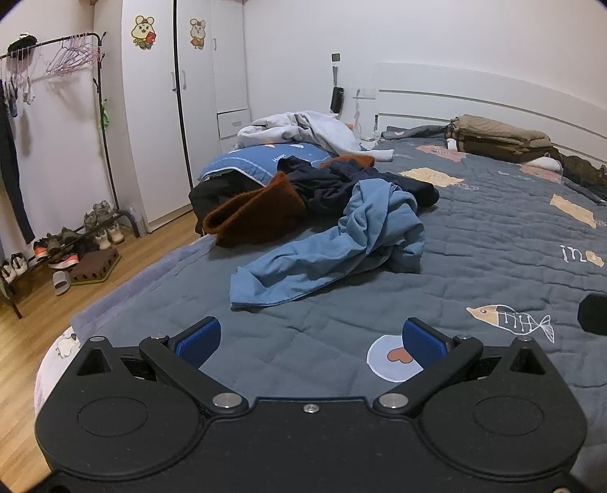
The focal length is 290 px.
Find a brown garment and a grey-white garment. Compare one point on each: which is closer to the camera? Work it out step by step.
Brown garment: pixel (258, 216), depth ≈ 46.1 cm
Grey-white garment: pixel (313, 127), depth ≈ 103.3 cm
Compare the depths: 46.1 < 103.3
Closer to the camera: brown garment
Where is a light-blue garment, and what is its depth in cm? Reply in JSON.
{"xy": [380, 228], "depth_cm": 36.2}
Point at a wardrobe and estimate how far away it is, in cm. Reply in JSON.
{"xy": [173, 74], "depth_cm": 141.6}
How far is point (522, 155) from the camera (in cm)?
111.5
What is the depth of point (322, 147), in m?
1.052
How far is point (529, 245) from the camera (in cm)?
45.4
